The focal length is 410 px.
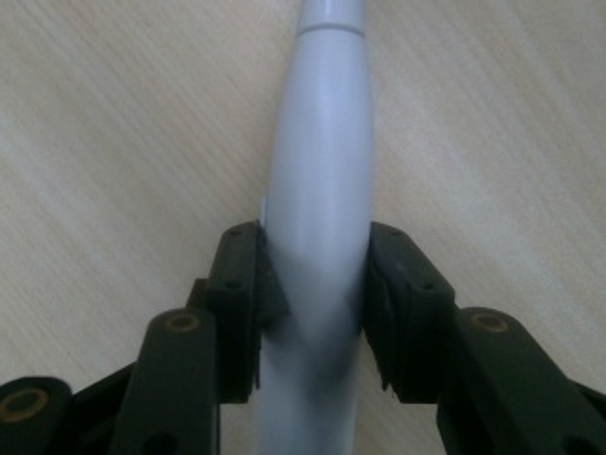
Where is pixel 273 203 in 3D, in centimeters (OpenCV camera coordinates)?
(-0.7, -0.5, 9.0)

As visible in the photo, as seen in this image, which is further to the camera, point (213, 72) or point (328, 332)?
point (213, 72)

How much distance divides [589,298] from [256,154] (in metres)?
0.101

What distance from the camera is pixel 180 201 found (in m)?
0.114

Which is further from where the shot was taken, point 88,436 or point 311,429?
point 311,429

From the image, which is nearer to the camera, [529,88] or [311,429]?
[311,429]

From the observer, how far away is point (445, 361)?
0.074m

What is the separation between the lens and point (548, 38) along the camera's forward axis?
113 mm

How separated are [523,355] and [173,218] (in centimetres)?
8.9

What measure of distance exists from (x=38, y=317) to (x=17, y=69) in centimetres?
7.1

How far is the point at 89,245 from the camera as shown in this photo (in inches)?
4.49

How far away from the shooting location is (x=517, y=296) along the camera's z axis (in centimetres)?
12.0

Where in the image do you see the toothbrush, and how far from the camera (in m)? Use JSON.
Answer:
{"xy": [317, 160], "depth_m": 0.086}

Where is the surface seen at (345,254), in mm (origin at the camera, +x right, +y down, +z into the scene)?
(9, 6, 88)

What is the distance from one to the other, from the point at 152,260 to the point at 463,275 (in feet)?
0.288

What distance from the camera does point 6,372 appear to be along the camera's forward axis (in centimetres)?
11.7

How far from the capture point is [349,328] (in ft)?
0.294

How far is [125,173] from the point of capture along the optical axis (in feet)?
0.369
